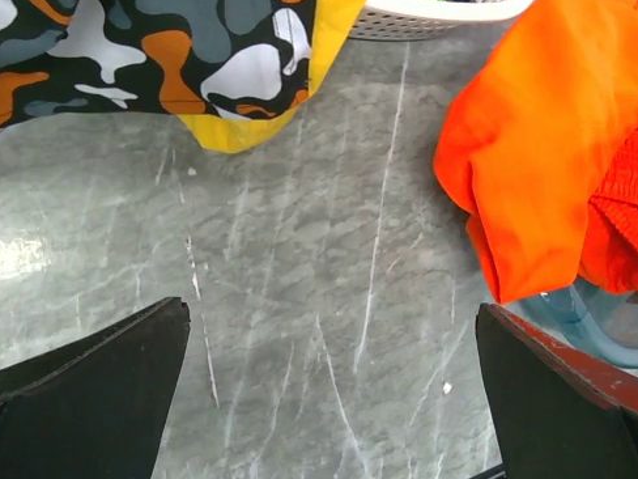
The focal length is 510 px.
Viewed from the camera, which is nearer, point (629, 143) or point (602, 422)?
point (602, 422)

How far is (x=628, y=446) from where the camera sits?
0.211 ft

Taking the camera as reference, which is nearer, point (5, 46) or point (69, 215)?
point (5, 46)

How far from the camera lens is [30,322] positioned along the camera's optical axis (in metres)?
0.287

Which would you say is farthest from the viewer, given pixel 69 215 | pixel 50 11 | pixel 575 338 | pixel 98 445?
pixel 575 338

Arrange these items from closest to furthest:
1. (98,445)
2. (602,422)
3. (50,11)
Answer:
1. (602,422)
2. (98,445)
3. (50,11)

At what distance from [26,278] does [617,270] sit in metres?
0.444

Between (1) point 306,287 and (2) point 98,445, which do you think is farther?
(1) point 306,287

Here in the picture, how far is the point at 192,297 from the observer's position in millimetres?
323

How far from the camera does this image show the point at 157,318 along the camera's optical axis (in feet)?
0.423

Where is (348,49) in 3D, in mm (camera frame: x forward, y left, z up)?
(396, -23, 146)

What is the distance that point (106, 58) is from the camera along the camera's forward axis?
271 mm

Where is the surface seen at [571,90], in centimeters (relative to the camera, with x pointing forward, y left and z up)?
(32.0, -16.3, 9.6)

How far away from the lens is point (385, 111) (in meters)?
0.401

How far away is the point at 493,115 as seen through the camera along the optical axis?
1.028ft

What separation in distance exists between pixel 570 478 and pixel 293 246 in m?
0.281

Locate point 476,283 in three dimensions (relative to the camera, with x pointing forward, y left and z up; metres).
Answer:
(0.413, -0.130, -0.036)

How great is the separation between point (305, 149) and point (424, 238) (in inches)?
4.56

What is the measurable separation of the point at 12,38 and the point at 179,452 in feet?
0.757

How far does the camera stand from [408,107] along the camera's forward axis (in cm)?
41.1

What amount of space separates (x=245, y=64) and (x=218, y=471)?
23.9 cm

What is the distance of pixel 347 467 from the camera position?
0.346 metres

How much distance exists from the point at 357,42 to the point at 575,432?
37.0 centimetres
